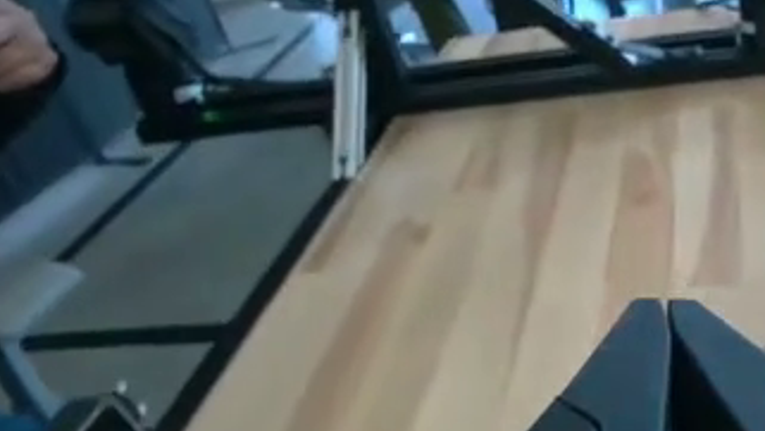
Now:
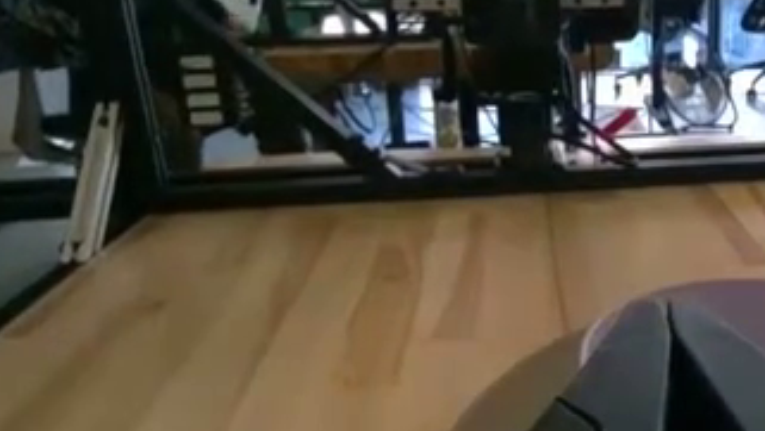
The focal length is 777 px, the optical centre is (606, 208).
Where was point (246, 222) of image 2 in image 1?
[489, 123]
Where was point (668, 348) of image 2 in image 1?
on the gripper
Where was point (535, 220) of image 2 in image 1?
out of view
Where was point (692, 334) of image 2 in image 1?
on the gripper
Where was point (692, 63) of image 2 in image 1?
out of view
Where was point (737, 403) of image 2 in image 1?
on the gripper
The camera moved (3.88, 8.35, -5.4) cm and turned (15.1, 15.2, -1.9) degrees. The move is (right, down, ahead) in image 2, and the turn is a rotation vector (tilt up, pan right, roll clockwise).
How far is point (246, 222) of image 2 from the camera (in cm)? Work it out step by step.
In image 1: (489, 123)
Lens distortion: small
Without the rotation = (489, 123) rotated by (-15.1, -15.2, 1.9) degrees = (261, 324)
Shift in y = 324 - 222 = 102 px
Pixels from centre = 324 - 208 = 116 px
Depth = (focal length * move down - pixels from centre * move ahead) / shift = (777 * 8.35 - 116 * (-5.4)) / 102 = (6487.95 - (-626.4)) / 102 = 7114.35 / 102 = 69.7 cm
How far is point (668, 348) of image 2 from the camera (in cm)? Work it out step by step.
In image 1: it moves with the camera, so can't triangulate
Estimated depth ~ 8.8 cm
